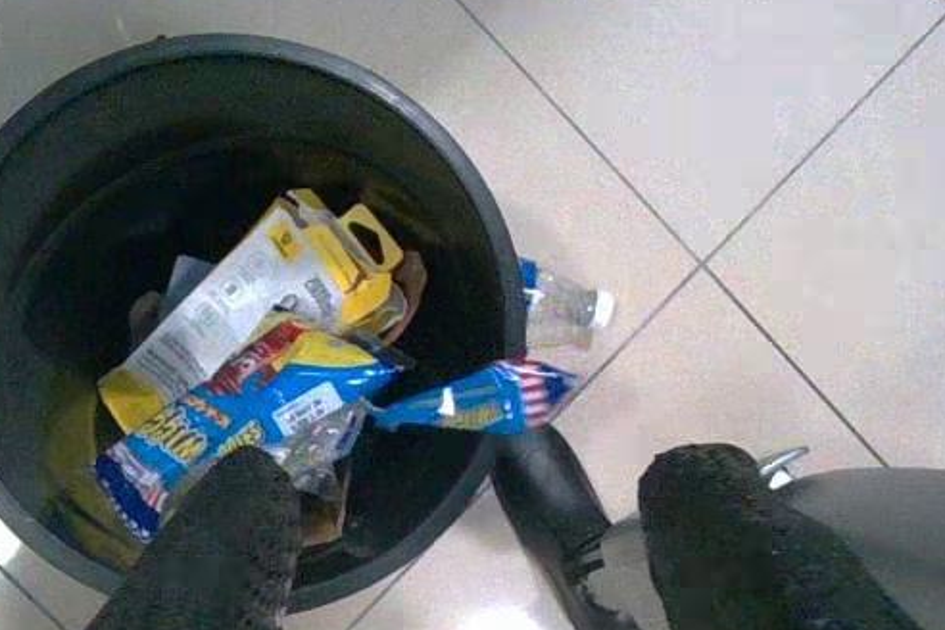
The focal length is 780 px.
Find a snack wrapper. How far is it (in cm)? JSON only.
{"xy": [511, 396], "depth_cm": 34.0}
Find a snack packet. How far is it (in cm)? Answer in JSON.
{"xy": [302, 260], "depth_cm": 43.9}
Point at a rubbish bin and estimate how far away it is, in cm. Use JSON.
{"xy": [148, 156], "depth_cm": 39.7}
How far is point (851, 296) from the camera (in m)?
0.652
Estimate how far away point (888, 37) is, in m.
0.669
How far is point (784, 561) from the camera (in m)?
0.072
